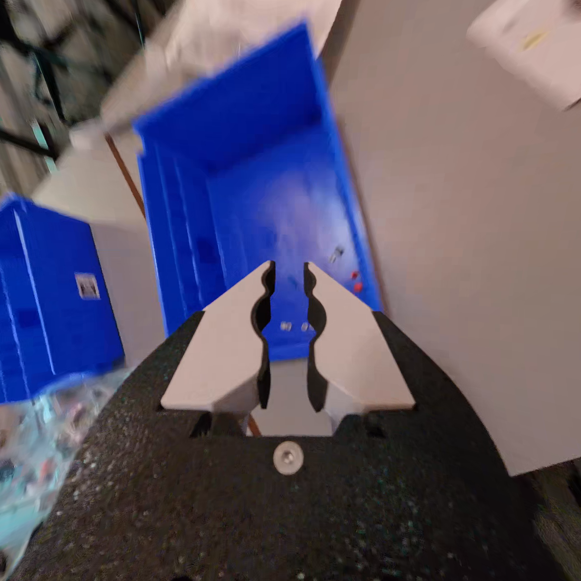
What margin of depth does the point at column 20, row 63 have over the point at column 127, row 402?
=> About 1.757m
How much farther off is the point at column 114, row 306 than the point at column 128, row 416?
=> About 0.372m
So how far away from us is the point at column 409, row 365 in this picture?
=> About 0.075m
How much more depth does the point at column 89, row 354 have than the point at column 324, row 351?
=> About 0.293m
